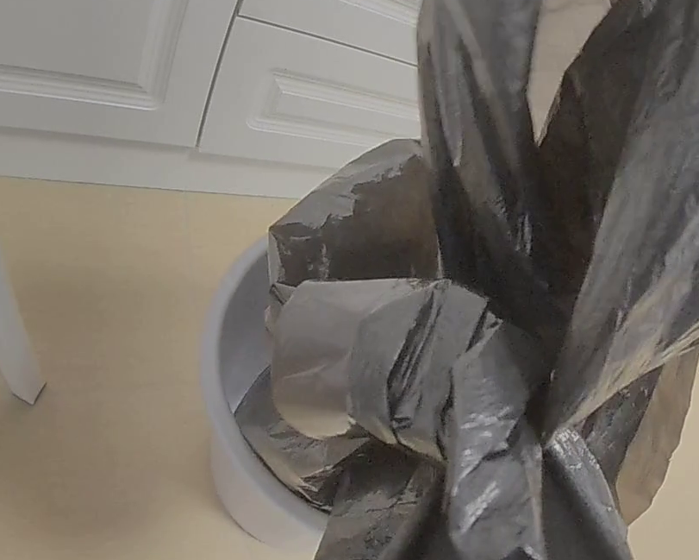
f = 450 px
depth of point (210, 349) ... 24.8 cm
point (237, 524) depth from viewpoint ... 40.9 cm
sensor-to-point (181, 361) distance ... 48.3 cm
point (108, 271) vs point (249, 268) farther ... point (108, 271)
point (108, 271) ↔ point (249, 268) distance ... 30.5 cm
